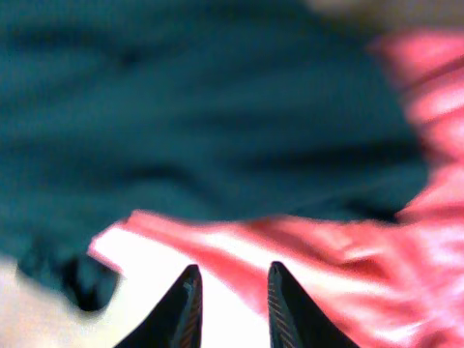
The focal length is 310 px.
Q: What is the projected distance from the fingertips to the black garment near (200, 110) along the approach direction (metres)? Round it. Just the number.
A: 0.16
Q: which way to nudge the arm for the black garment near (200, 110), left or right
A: left
